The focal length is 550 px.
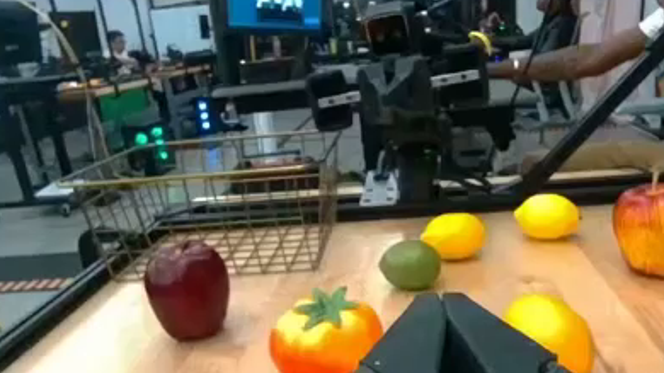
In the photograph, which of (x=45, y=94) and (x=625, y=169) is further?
(x=45, y=94)

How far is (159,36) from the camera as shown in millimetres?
4904

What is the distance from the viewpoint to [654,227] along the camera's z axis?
0.453 metres

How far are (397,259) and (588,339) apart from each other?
0.659 ft

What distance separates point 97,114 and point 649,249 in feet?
13.274

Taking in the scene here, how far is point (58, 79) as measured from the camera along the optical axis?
3.971 meters

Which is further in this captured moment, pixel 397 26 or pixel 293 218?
pixel 293 218

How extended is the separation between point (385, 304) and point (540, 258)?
0.167 meters

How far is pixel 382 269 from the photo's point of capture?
20.31 inches

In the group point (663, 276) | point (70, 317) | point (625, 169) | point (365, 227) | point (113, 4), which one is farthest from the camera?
point (113, 4)

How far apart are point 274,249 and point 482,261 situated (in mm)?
232

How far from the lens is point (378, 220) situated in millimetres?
685

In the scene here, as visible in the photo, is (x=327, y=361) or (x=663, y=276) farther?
(x=663, y=276)

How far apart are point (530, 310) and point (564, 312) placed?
22 mm

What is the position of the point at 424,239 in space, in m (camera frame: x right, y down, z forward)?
(0.094, 0.053, 0.548)

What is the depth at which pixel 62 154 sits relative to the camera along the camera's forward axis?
414.7 cm

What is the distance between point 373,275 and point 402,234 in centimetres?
10.6

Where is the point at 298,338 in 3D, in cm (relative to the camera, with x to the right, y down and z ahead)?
(-2.2, 10.2, 36.8)

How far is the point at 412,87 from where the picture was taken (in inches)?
22.02

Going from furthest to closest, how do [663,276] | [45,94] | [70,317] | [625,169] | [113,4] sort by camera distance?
1. [113,4]
2. [45,94]
3. [625,169]
4. [70,317]
5. [663,276]

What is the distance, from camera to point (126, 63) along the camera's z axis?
14.441 ft

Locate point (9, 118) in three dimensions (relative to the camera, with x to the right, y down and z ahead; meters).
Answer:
(-2.157, -0.447, 3.992)

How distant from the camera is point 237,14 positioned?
1.331 meters
